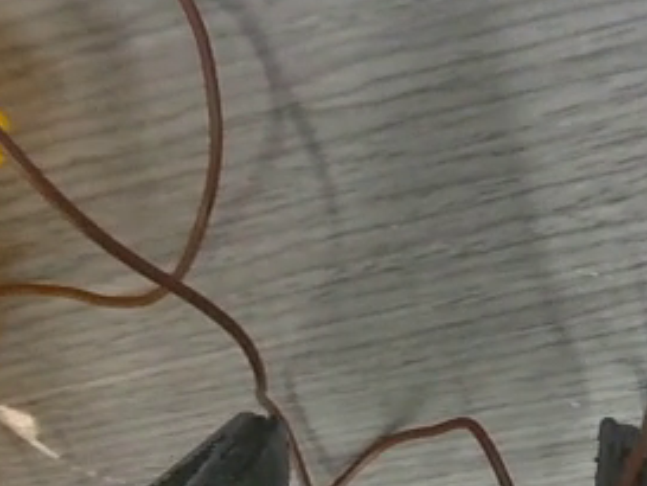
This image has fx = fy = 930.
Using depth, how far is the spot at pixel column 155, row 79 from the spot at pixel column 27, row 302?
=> 4.9cm
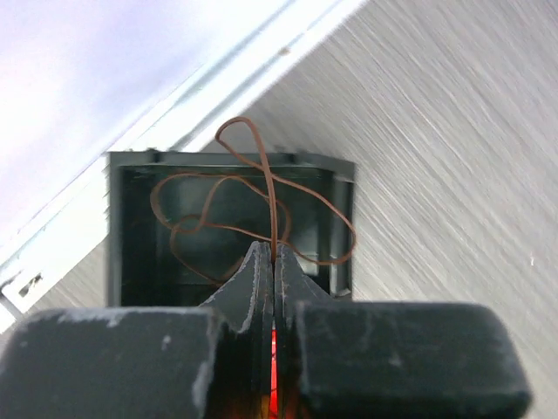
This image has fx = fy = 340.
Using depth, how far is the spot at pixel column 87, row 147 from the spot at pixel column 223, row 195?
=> 12.9cm
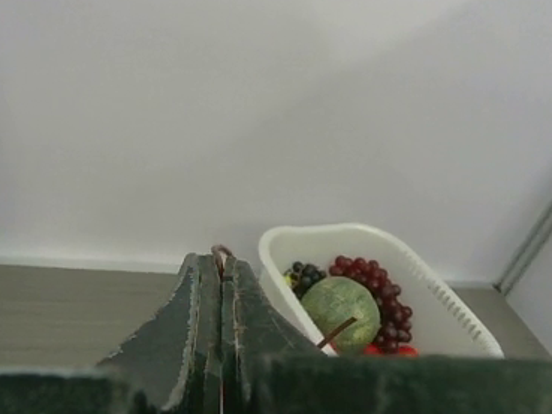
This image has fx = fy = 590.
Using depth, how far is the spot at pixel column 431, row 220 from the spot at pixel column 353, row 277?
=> 24.7cm
